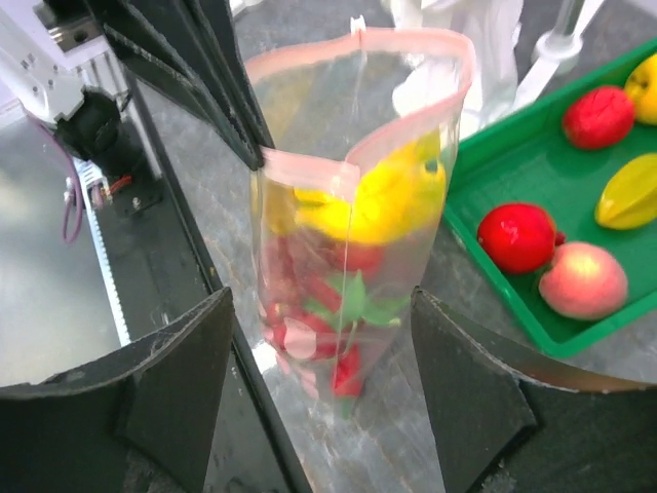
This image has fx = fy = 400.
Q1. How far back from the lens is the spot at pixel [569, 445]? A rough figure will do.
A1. Close to 55 millimeters.

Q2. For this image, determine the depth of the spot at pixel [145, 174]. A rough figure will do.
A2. Depth: 614 millimeters.

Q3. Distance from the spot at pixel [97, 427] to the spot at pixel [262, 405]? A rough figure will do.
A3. Somewhere around 415 millimeters.

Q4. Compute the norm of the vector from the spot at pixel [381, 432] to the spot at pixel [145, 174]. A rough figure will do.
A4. Somewhere around 496 millimeters.

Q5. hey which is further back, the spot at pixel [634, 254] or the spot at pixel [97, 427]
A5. Probably the spot at pixel [634, 254].

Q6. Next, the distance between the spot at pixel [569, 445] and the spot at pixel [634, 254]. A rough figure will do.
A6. I get 477 millimeters.

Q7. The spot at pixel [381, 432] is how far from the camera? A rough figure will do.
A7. 407 millimeters, roughly.

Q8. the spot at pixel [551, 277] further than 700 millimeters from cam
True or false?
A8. false

